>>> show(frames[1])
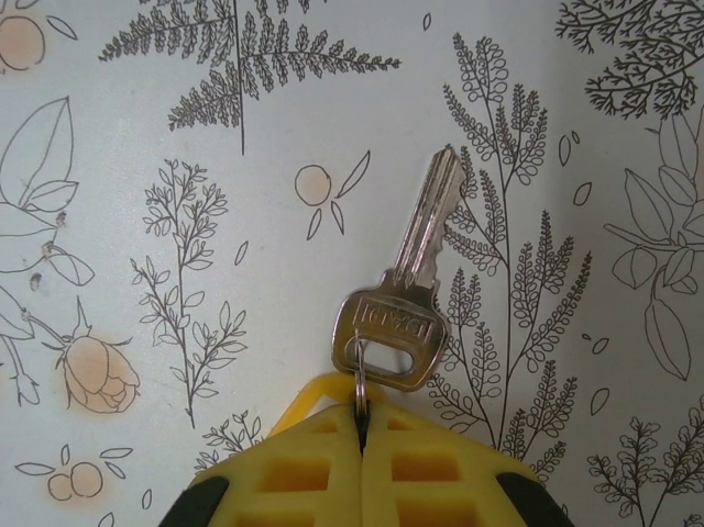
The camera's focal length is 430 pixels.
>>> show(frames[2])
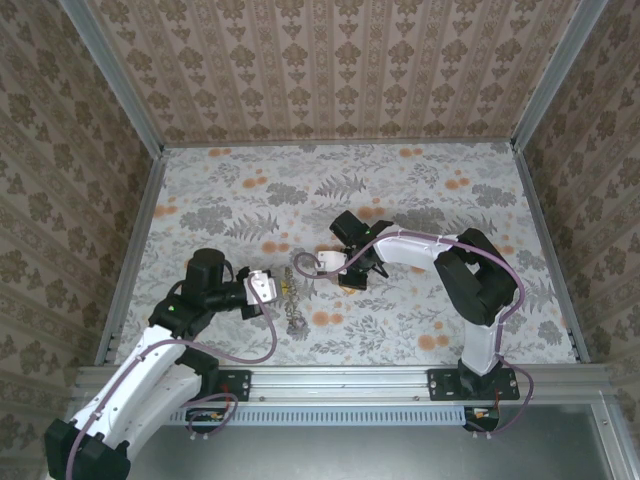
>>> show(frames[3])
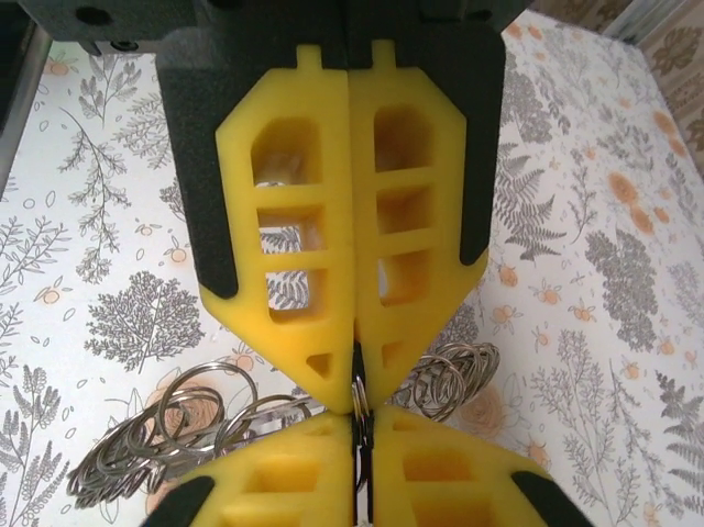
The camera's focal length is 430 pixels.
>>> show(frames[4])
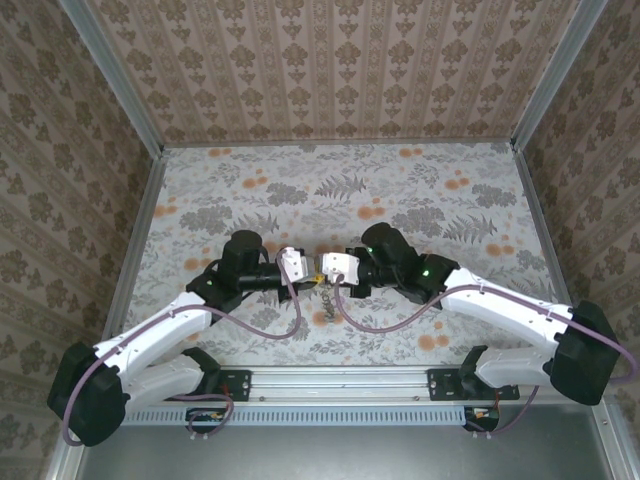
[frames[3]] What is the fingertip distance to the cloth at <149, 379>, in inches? around 7.5 in
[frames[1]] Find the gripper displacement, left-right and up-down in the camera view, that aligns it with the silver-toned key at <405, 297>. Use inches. right by 0.4 in, up by 1.0 in
